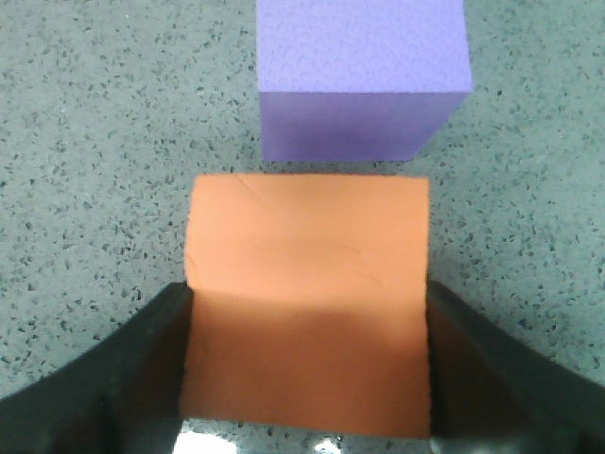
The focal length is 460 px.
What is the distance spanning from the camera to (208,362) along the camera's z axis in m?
0.106

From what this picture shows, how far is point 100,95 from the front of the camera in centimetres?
18.9

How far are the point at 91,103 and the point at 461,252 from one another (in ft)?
0.521

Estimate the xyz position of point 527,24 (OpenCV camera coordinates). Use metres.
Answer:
(0.099, -0.080, 0.206)

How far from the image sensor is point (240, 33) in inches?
7.80

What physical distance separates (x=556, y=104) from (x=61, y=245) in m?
0.207

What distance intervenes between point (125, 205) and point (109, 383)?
4.57 inches

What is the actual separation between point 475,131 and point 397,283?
110 mm

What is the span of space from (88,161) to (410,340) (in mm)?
141

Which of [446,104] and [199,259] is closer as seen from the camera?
[199,259]

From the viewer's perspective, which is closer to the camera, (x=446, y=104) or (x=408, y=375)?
(x=408, y=375)

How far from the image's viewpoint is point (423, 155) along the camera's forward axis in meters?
0.190

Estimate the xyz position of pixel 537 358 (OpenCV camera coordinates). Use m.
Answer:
(0.040, 0.026, 0.079)

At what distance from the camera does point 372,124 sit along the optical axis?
0.489ft

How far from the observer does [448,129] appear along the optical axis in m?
0.193

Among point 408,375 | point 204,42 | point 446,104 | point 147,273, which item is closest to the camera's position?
point 408,375

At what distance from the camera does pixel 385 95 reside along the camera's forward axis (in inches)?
5.13

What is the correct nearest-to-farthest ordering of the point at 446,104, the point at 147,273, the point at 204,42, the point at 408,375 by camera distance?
the point at 408,375 → the point at 446,104 → the point at 147,273 → the point at 204,42

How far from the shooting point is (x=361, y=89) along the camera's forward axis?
129 millimetres

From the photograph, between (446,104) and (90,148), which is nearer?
(446,104)

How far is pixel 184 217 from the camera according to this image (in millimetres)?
179

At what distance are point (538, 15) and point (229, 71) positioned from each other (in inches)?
5.47

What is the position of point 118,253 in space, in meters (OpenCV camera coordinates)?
(-0.069, 0.018, 0.175)
